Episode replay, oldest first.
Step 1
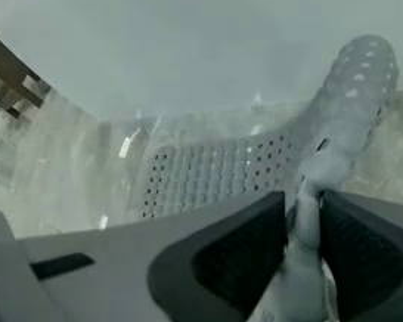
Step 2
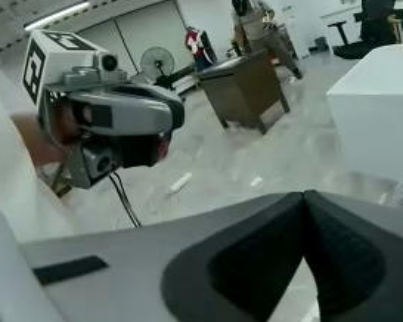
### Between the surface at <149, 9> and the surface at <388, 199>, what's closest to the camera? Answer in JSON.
{"value": "surface at <388, 199>"}

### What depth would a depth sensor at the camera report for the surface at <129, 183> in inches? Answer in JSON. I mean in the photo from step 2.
{"value_in": 113.0}

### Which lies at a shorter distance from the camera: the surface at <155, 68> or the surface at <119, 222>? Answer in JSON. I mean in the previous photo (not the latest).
{"value": "surface at <155, 68>"}

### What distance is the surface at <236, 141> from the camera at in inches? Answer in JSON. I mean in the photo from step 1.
{"value_in": 18.9}

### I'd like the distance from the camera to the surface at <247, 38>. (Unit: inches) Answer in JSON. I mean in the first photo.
{"value_in": 11.5}

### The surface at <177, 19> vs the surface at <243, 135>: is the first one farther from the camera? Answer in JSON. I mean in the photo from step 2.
{"value": true}

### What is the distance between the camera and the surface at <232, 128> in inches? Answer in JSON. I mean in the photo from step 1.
{"value_in": 19.6}

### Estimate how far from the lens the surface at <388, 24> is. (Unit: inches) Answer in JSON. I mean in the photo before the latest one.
{"value_in": 6.8}

